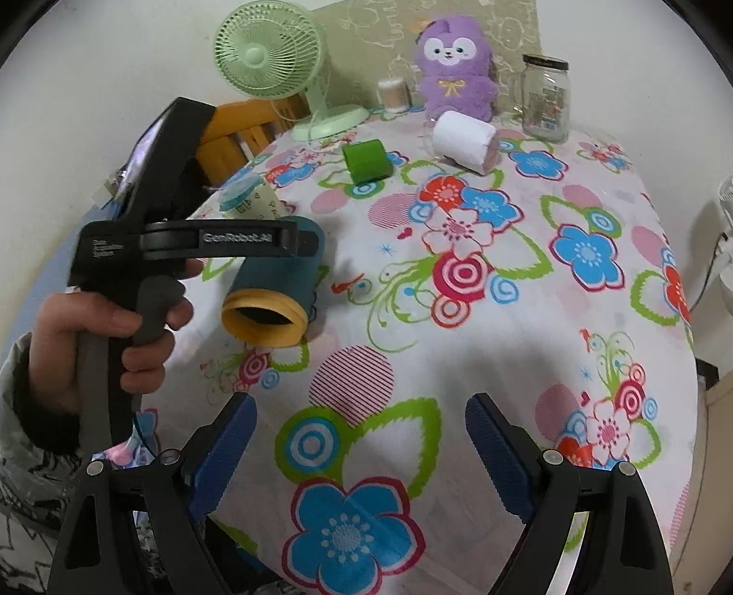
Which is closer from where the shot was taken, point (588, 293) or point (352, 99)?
point (588, 293)

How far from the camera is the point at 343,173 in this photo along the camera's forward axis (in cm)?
38.5

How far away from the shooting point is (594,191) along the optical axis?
0.857ft

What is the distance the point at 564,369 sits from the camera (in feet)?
0.529

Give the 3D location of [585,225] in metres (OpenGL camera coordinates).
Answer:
(0.224, 0.079, -0.232)

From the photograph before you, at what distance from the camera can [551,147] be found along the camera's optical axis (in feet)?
1.108

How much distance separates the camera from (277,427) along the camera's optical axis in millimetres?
186

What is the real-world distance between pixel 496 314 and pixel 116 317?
0.245m

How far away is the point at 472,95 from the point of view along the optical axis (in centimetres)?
38.3

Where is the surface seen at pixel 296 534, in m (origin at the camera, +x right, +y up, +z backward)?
(-0.044, -0.148, -0.135)

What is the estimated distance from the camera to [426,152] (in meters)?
0.376

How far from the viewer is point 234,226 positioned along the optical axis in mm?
137

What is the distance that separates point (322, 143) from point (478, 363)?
48.1 cm

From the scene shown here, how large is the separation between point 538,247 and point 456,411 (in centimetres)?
16.4

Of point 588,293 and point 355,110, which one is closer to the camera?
point 588,293

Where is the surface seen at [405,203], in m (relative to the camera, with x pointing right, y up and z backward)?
(0.042, 0.103, -0.306)

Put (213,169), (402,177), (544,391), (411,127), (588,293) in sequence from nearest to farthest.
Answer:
(544,391), (588,293), (402,177), (411,127), (213,169)

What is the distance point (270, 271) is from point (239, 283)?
0.95 inches

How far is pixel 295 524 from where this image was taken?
140mm

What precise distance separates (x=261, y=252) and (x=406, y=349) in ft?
0.382

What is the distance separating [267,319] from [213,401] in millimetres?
85

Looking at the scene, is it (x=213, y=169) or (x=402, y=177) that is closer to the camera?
(x=402, y=177)

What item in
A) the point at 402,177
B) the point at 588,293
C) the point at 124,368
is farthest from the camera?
the point at 402,177
